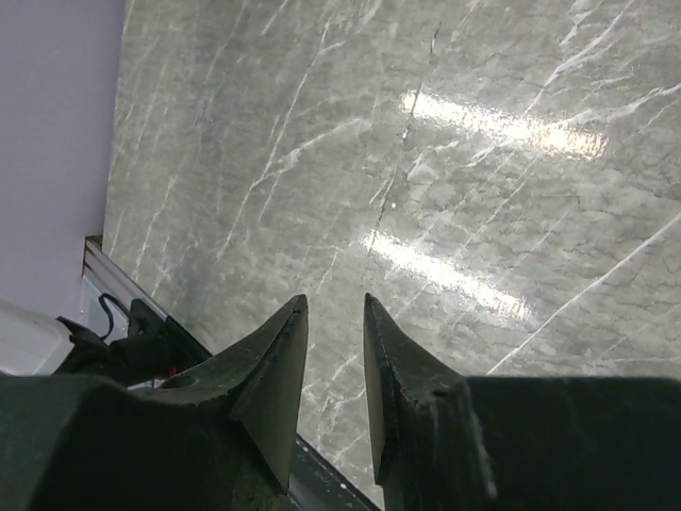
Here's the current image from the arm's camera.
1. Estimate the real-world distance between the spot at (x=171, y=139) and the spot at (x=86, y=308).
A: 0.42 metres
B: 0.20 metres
A
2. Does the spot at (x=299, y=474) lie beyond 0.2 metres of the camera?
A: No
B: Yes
B
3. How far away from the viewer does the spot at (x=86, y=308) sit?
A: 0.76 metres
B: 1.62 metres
A
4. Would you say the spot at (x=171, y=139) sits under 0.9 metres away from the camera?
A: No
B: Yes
B
